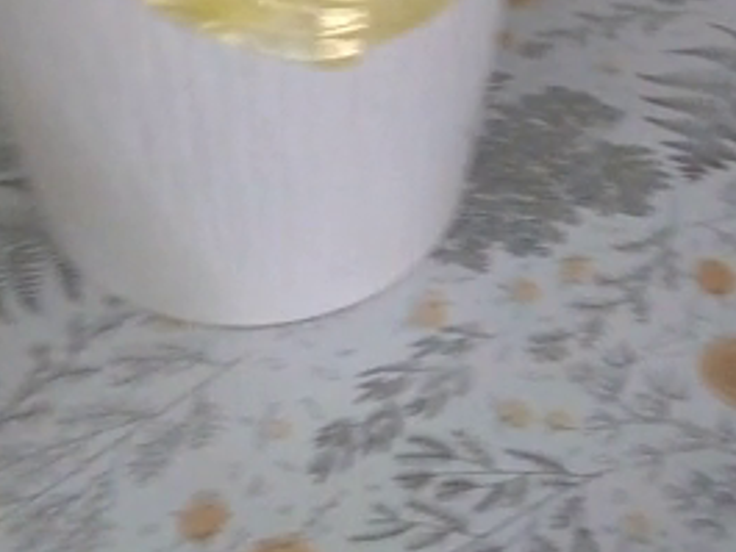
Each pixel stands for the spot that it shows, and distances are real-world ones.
How far do you reckon the spot at (437, 403) is from the spot at (504, 414)? A rough figure will do.
Approximately 0.03 m
What's the depth of the spot at (59, 525) in this frame? A rough figure will do.
Approximately 0.43 m
how much behind the spot at (406, 45) is the spot at (437, 403)
A rough figure will do.
Approximately 0.08 m
Please identify which of the spot at (634, 115) and the spot at (368, 356) is nearest the camera.
The spot at (368, 356)
How far away from the viewer does the spot at (642, 403) sit? A rough figure will do.
Approximately 0.47 m
